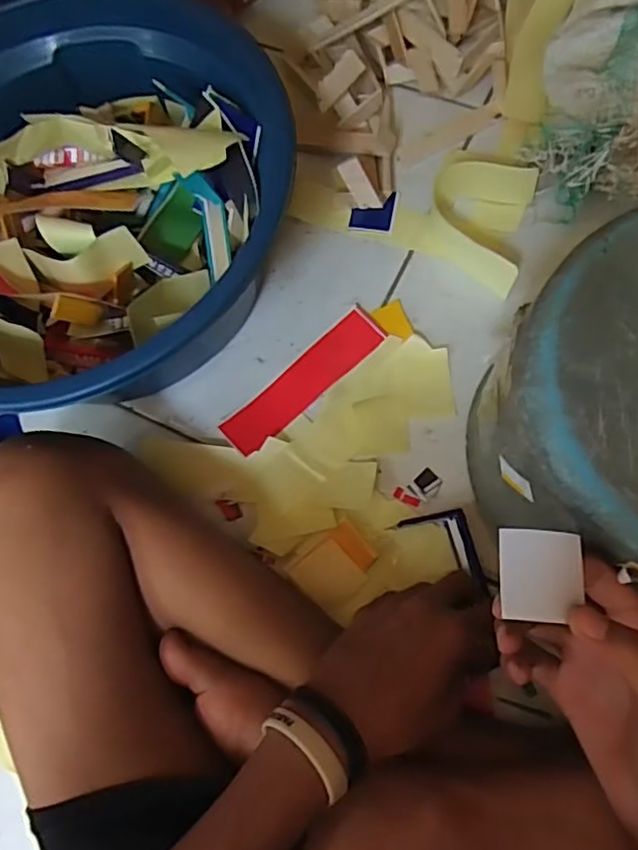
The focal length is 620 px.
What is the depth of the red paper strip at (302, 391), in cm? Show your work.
Endpoints: (231, 445), (373, 322)
True span ≈ 15.9 cm
Apparent span = √((373 − 231)² + (445 − 322)²) = 188 px
Depth = focal length × true span ÷ apparent span = 620 × 15.9 ÷ 188 = 52.4 cm
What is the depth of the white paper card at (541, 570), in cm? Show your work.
Endpoints: (541, 530), (541, 624)
True span ≈ 4.5 cm
Apparent span = 624 − 530 = 94 px
Depth = focal length × true span ÷ apparent span = 620 × 4.5 ÷ 94 = 29.7 cm
